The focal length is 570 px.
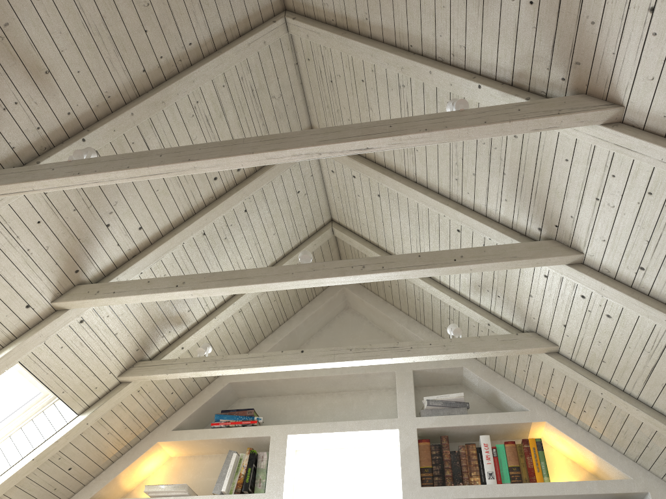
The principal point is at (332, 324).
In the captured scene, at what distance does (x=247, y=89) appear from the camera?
97.3 inches

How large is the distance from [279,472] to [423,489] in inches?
29.3

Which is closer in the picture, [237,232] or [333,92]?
[333,92]

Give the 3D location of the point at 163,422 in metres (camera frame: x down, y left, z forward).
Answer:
(0.57, 0.97, 3.28)

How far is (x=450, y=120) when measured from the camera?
66.5 inches

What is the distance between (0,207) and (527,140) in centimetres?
183

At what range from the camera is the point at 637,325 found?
2121 millimetres

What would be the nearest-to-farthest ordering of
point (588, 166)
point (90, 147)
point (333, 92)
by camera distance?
1. point (588, 166)
2. point (90, 147)
3. point (333, 92)

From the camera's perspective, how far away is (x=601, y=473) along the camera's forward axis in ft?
9.36

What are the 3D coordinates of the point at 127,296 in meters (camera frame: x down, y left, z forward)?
(-0.11, 0.84, 2.33)

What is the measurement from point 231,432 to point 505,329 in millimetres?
1563

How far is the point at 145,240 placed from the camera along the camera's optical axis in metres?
2.53

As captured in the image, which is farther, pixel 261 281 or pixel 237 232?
pixel 237 232

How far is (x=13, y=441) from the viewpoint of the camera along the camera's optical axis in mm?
2777

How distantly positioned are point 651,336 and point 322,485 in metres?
1.92

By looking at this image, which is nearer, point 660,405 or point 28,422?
point 660,405

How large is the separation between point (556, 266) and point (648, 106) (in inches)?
28.3

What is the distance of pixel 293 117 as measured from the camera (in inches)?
107

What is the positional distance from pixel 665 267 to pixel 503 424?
132 cm

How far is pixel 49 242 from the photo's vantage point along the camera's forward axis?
2.23m

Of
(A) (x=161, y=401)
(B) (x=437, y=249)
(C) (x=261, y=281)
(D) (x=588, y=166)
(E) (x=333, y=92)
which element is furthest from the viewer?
(A) (x=161, y=401)

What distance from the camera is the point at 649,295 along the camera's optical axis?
1.98 metres

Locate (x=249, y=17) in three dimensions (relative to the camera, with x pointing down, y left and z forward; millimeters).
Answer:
(-1231, 336, 2299)
